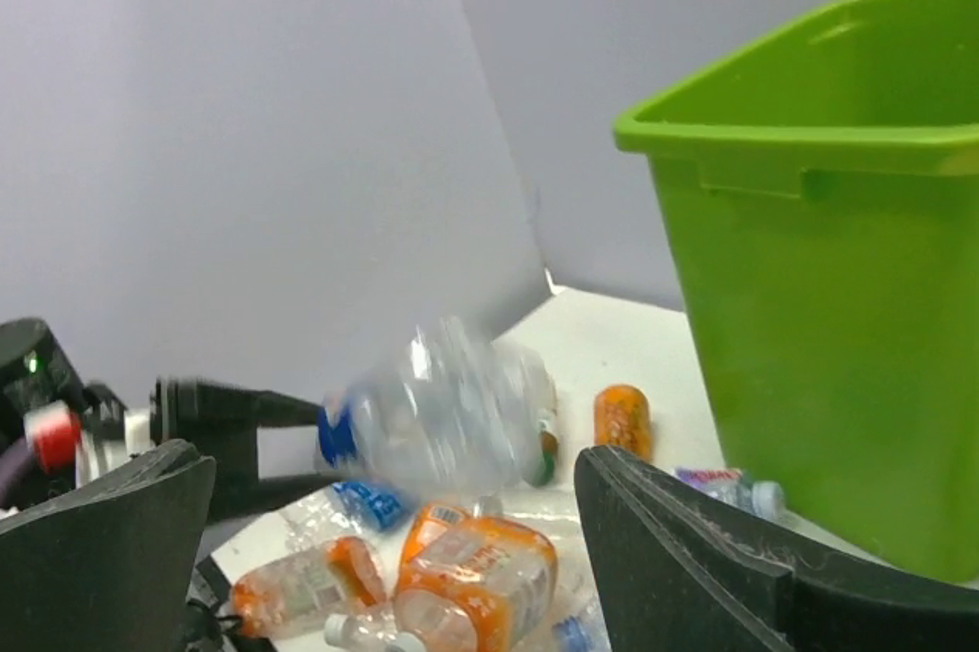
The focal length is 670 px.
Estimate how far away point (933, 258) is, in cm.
37.5
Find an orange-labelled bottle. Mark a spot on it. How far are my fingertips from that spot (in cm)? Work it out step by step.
Where the fingertips would meet: at (389, 452), depth ≈ 14.9 cm
Orange-labelled bottle: at (619, 402), depth ≈ 74.7 cm
Forward = object depth - fingertip depth = 74.7 - 14.9 = 59.8 cm
Right of the fingertips ≈ 24.3 cm
Down from the fingertips ≈ 1.8 cm
Total distance = sqrt(forward^2 + right^2 + down^2) = sqrt(59.8^2 + 24.3^2 + 1.8^2) = 64.6 cm
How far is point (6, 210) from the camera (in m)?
0.707
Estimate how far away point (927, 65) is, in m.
0.557
